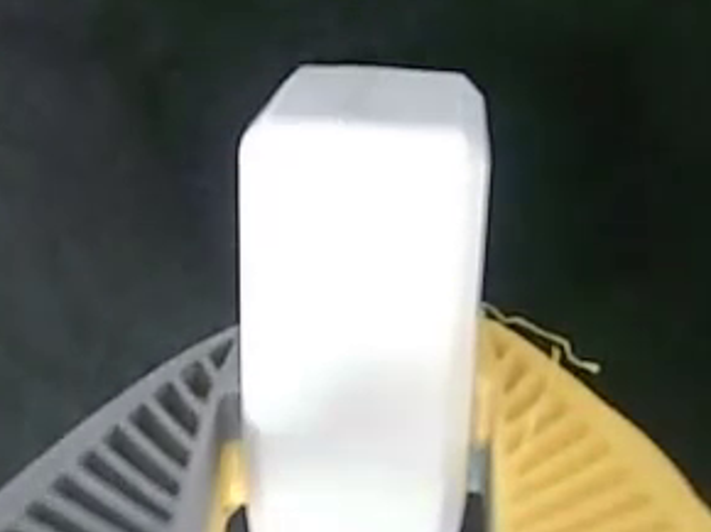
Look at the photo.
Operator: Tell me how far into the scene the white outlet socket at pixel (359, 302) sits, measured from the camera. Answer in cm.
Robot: 10 cm.
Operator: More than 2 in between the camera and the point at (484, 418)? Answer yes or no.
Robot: Yes.
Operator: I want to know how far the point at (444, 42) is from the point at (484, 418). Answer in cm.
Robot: 4 cm.
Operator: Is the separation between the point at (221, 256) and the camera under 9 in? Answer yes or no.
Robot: Yes.
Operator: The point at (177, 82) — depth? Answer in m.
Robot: 0.12 m.
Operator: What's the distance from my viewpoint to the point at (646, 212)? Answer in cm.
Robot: 12 cm.
